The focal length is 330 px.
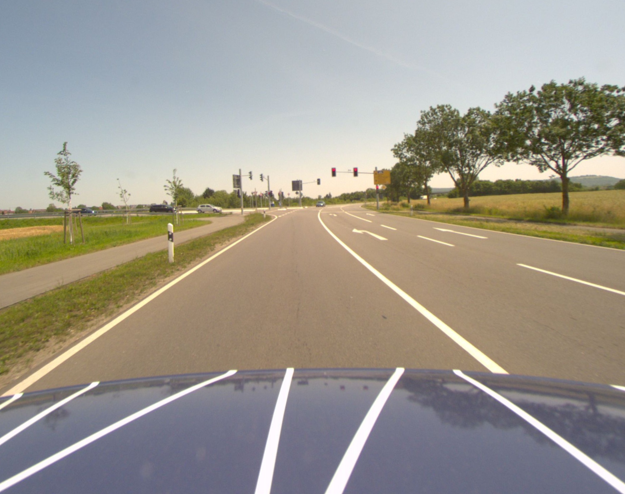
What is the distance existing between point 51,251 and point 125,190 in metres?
23.8

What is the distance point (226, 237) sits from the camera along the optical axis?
15291 millimetres

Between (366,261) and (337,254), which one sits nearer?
(366,261)

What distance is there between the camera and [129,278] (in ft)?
23.7

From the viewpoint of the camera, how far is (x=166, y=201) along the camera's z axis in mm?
75562

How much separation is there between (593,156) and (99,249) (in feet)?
88.8

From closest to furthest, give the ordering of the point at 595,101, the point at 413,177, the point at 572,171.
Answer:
1. the point at 595,101
2. the point at 572,171
3. the point at 413,177

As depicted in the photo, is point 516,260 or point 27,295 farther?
point 516,260

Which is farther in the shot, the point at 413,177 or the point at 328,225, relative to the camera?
the point at 413,177

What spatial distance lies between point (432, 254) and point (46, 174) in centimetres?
1673

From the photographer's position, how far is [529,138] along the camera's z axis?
2199 cm

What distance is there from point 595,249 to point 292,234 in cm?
1112

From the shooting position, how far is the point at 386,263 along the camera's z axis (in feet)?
28.1

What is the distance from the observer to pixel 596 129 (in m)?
19.9

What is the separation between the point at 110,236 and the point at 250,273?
14.3 metres

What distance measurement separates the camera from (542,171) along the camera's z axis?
26022 mm

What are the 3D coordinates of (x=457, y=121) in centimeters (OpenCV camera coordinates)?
(1498, -1322, 3378)

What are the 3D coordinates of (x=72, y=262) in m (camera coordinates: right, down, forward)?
(-8.60, 0.54, 11.16)

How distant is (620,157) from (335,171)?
3082cm

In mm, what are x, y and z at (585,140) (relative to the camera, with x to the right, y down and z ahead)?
(15757, -6283, 19475)

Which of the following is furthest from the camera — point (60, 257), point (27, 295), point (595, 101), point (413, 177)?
point (413, 177)

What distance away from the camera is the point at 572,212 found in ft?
77.1

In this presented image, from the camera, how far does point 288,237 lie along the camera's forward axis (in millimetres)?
14643
